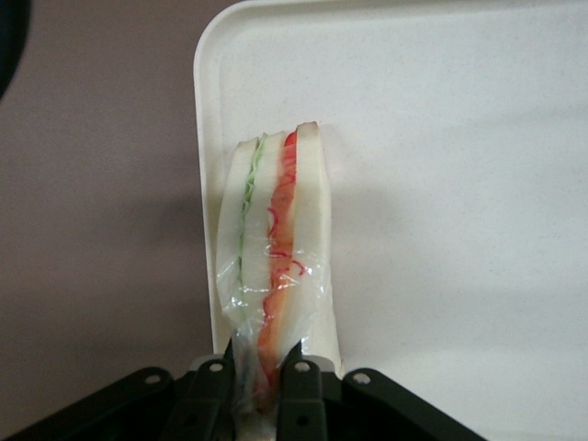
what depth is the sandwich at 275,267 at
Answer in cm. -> 13.3 cm
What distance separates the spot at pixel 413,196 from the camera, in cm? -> 19.9 cm
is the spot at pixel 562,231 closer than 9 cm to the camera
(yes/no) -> no
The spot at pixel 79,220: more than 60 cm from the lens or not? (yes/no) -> no
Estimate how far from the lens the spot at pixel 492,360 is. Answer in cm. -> 21.1 cm
